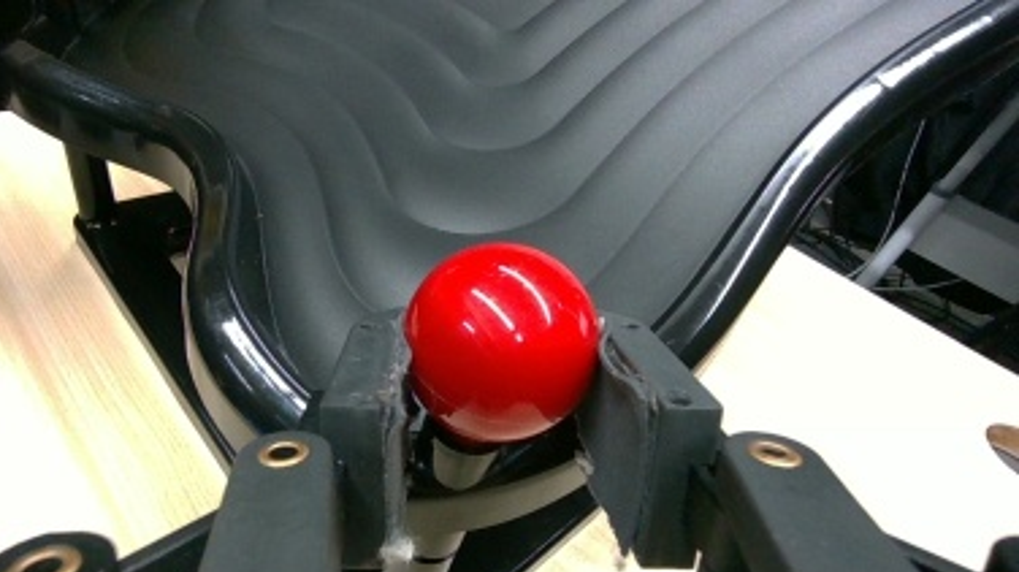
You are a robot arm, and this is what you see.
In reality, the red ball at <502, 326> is 0.03 metres wide.
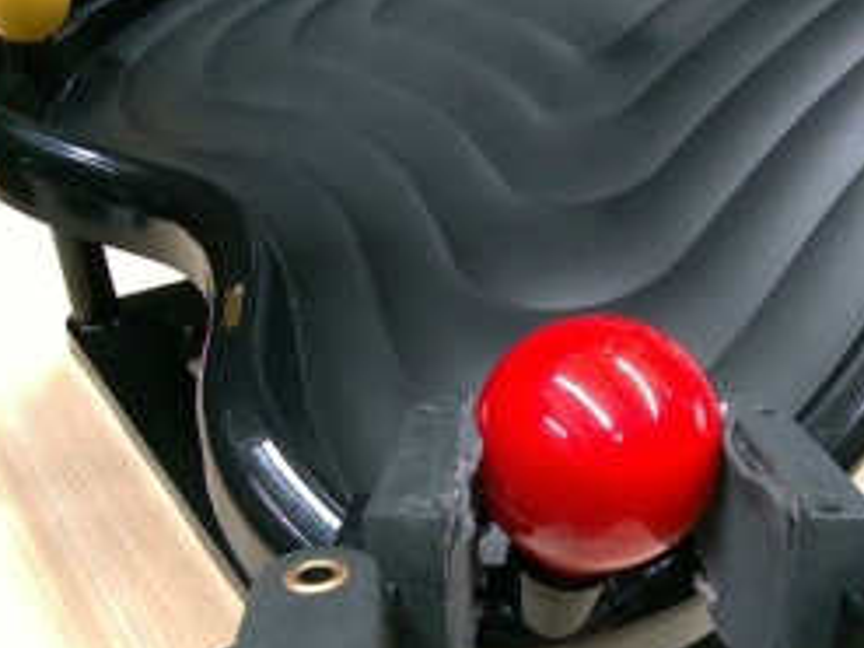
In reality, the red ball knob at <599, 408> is 0.03 metres wide.
